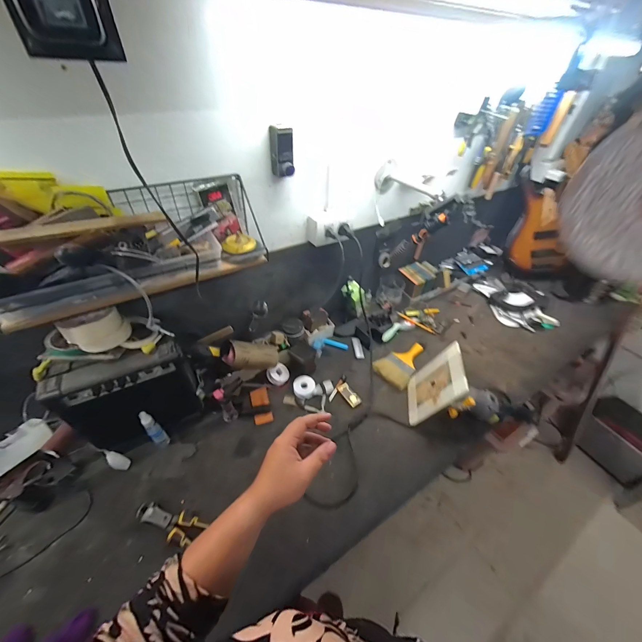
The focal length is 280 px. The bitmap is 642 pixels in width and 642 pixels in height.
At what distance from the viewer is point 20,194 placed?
0.430 m

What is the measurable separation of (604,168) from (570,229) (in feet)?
0.148

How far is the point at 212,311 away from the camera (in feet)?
2.469

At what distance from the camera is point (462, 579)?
1.107m

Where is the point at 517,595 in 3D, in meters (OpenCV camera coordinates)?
(0.738, 1.032, 1.066)

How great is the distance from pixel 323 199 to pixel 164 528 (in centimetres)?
82.4

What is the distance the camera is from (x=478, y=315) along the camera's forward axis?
109.5 centimetres

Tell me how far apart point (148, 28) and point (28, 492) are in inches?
34.20

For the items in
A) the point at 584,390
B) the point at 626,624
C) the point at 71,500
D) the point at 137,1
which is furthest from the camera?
the point at 584,390

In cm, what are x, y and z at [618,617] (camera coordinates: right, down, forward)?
(96.5, 96.1, 91.8)

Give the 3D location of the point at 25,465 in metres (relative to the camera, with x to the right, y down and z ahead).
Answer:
(-0.636, 0.311, 0.612)

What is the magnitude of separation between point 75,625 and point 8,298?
571mm

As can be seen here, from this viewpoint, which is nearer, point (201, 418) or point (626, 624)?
point (201, 418)

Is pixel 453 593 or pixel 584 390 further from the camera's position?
pixel 584 390

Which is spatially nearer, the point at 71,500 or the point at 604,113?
the point at 71,500

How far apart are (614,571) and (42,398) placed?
1.808m

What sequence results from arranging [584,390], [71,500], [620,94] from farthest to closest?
[584,390]
[620,94]
[71,500]

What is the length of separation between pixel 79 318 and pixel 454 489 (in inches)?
60.95

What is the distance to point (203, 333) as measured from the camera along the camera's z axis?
770 millimetres

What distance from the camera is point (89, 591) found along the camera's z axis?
527 mm

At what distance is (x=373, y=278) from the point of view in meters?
1.039

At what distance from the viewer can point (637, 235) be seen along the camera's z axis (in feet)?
0.692

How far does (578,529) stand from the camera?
118.2 cm
